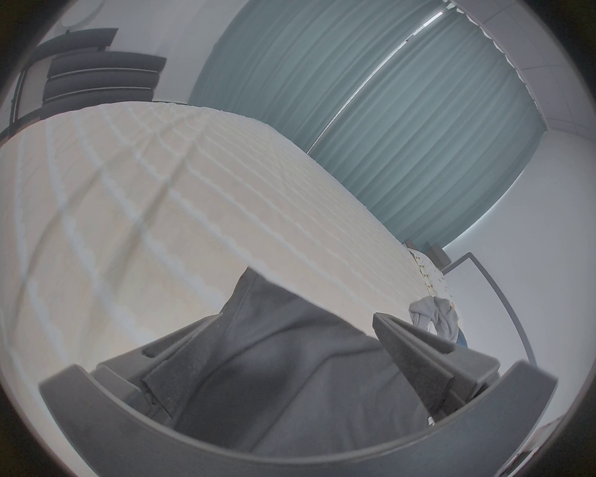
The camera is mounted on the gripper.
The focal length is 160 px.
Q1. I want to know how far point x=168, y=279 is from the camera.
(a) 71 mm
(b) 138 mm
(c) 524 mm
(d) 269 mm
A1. b

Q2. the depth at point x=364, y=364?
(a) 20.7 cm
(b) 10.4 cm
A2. a

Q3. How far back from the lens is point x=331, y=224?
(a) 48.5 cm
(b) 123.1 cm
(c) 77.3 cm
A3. a

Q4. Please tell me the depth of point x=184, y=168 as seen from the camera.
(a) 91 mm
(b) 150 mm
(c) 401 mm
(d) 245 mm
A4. d

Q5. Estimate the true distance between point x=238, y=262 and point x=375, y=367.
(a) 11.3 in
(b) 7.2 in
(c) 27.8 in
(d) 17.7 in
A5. a

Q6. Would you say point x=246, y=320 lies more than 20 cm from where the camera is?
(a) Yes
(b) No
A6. b

